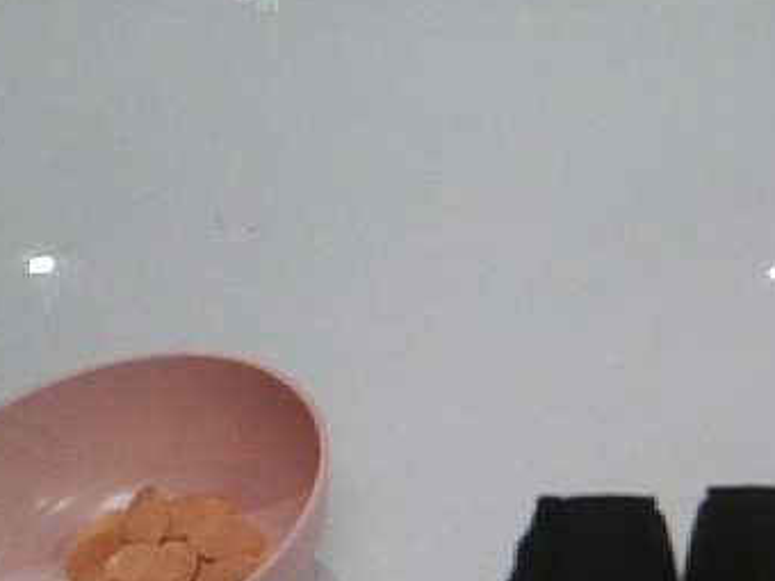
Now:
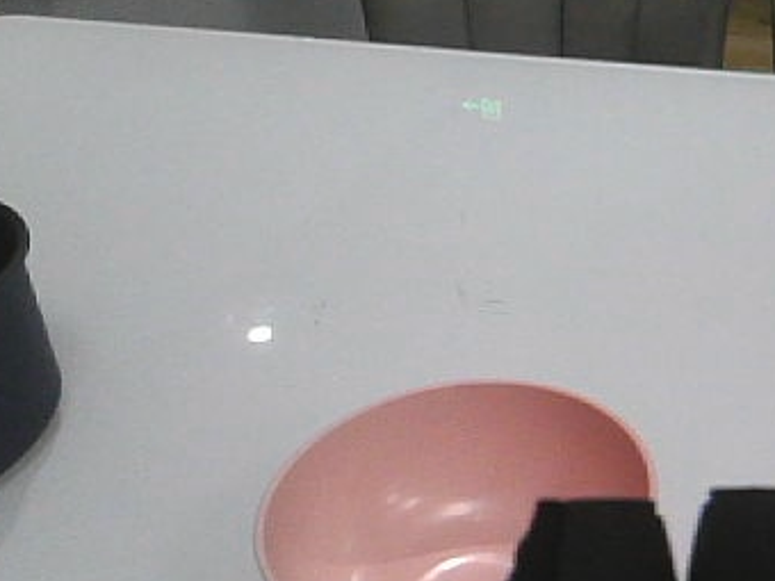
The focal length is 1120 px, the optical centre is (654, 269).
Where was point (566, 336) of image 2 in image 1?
[349, 255]
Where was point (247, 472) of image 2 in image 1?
out of view
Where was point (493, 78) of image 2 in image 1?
out of view
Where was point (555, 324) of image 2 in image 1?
[336, 244]
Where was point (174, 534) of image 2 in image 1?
out of view
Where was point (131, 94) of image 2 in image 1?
out of view
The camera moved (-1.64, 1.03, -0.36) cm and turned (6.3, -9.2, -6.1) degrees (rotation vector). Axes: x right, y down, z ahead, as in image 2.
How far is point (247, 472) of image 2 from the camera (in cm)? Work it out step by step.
Match in image 1: out of view, so can't triangulate
Depth ≈ 48.3 cm
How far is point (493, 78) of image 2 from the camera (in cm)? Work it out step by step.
Match in image 1: out of view, so can't triangulate
Depth ≈ 91.1 cm
